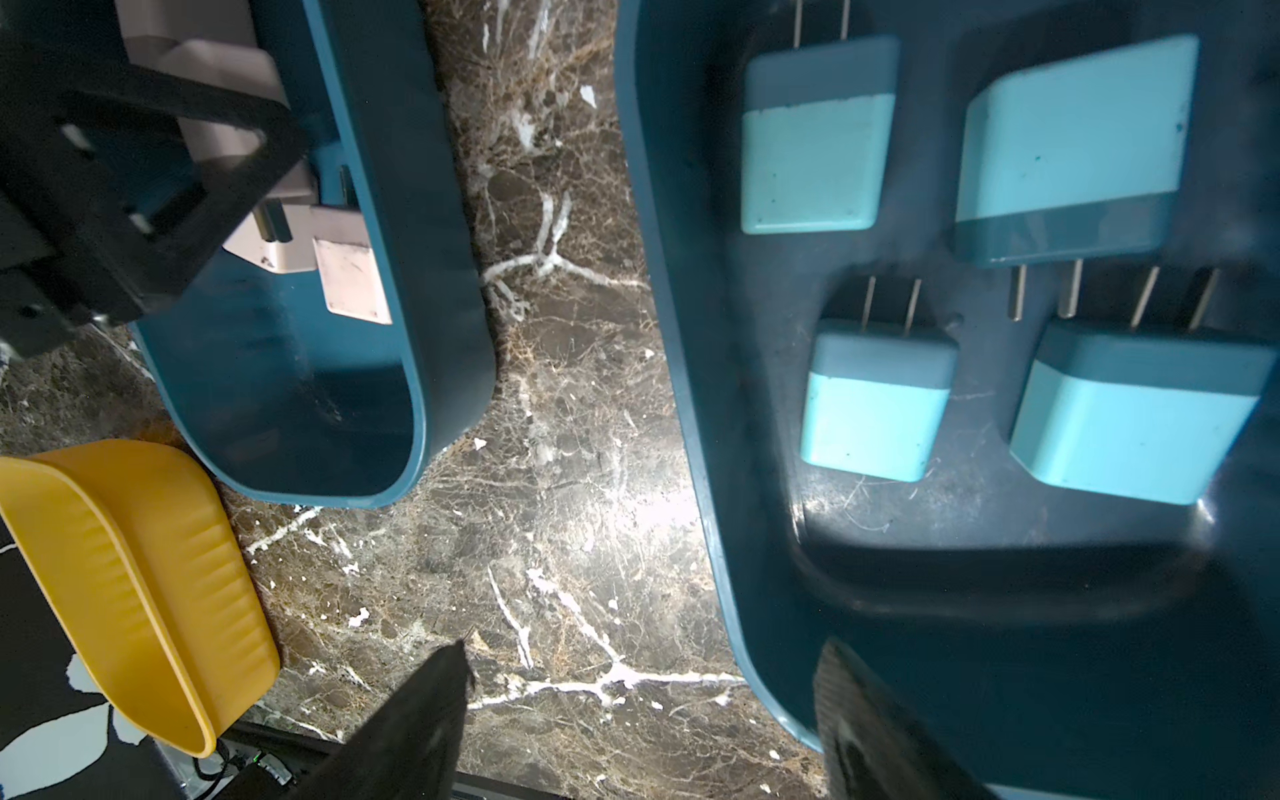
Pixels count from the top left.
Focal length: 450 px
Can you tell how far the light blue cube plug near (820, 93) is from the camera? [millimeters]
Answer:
128 millimeters
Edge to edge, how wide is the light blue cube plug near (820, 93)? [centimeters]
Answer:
4.1 centimeters
